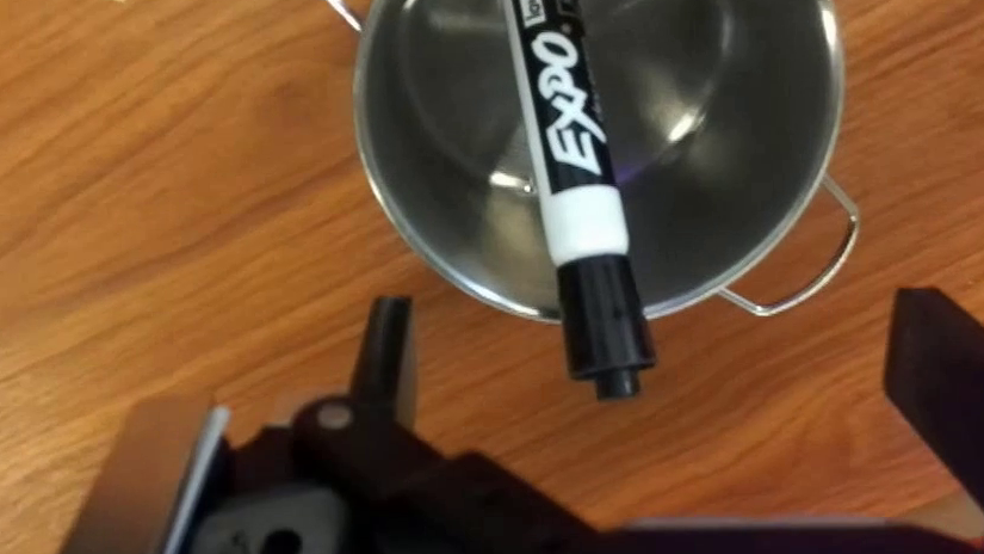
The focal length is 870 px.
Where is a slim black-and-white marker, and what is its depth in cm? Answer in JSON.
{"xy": [612, 354], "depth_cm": 15.4}
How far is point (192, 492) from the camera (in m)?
0.10
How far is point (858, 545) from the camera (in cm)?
9.5
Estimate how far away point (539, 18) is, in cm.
17.7
